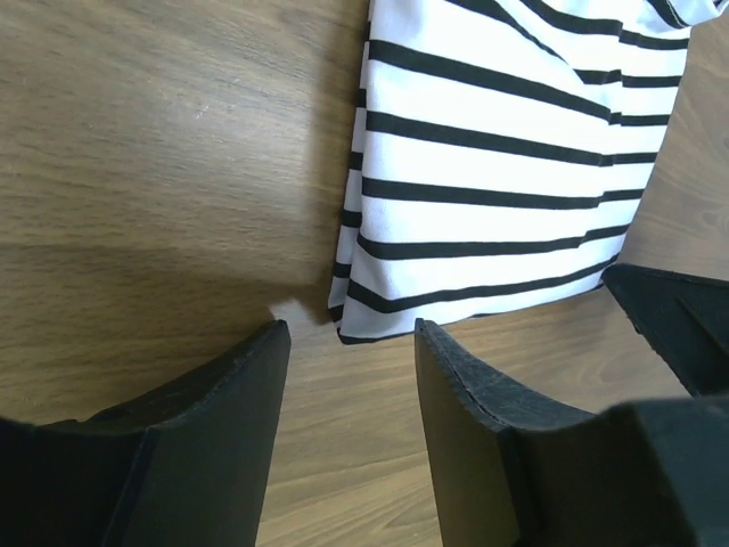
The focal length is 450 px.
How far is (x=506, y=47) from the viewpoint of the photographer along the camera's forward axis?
145mm

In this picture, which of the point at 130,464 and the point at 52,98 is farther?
the point at 52,98

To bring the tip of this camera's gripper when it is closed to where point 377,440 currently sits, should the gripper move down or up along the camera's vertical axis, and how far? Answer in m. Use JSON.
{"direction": "down", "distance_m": 0.059}

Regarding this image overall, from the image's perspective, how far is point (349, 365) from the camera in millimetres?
179

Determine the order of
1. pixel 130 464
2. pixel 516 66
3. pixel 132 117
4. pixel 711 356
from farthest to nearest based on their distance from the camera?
pixel 711 356 > pixel 516 66 > pixel 132 117 > pixel 130 464

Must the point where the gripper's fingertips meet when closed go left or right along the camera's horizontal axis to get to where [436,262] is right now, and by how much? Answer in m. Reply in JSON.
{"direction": "right", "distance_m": 0.030}

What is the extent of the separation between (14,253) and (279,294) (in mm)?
71

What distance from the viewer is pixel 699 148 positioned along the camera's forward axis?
0.325 metres

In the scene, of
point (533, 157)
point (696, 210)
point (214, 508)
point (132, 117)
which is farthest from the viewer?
point (696, 210)

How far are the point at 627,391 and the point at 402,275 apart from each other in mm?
372

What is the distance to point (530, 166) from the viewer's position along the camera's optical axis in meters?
0.170

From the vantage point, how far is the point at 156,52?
10.5cm

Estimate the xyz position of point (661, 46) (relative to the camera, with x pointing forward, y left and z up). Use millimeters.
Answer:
(215, -143, 114)

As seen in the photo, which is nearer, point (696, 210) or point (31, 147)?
point (31, 147)

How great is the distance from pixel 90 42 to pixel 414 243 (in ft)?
0.327

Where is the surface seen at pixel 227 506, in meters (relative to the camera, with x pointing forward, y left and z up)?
(0.086, 0.027, -0.044)

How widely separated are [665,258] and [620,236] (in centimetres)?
15.7

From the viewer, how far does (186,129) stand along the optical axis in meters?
0.114

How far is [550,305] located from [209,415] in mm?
234

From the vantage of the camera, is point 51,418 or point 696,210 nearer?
point 51,418

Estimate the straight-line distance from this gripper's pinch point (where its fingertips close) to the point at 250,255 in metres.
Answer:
0.040

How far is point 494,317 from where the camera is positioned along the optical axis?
23.2 cm

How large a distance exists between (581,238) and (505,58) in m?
0.099

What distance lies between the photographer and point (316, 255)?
152 millimetres

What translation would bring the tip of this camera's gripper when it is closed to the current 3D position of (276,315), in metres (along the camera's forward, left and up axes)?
(0.001, 0.025, 0.004)

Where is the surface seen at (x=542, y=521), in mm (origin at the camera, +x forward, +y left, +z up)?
(50, -20, -28)

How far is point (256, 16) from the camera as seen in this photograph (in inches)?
4.53
